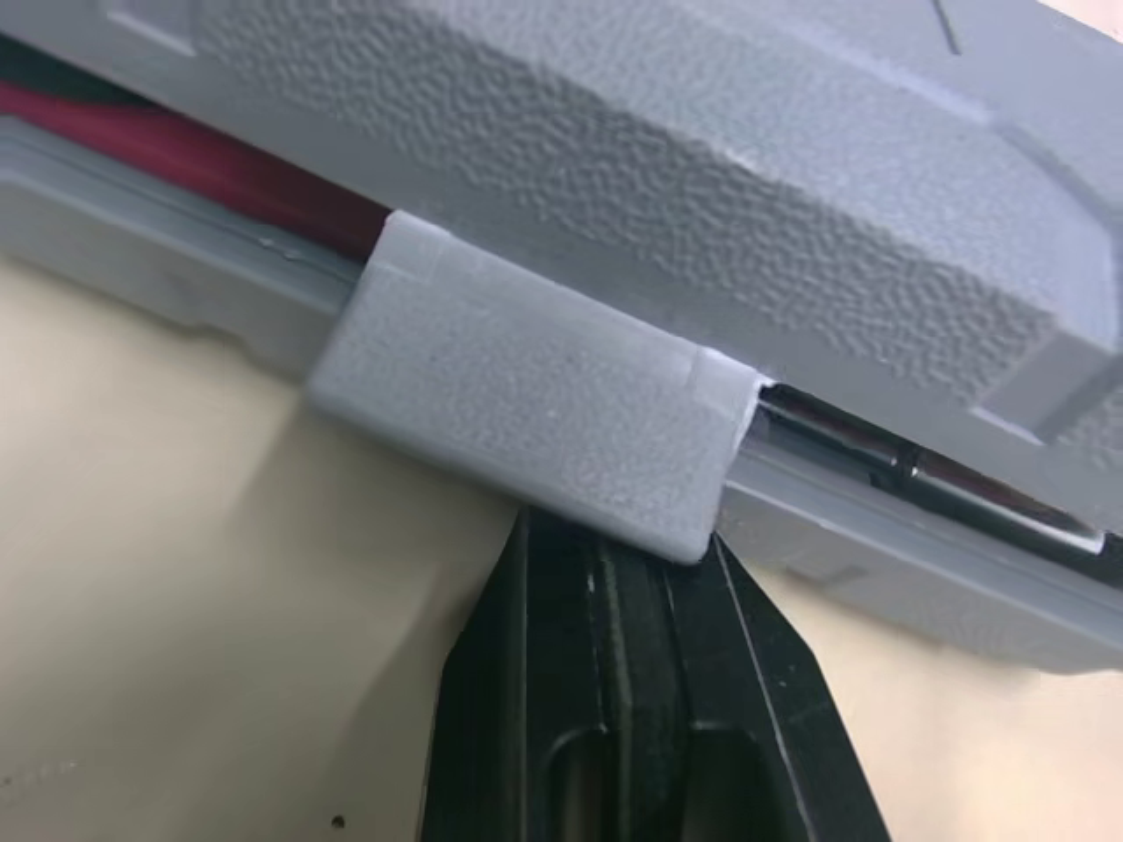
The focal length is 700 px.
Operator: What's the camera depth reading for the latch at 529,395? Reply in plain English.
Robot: Around 6.0 cm.
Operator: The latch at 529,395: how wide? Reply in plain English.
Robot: Roughly 1.8 cm.
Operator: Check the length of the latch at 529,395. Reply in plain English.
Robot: I'd say 3.6 cm.
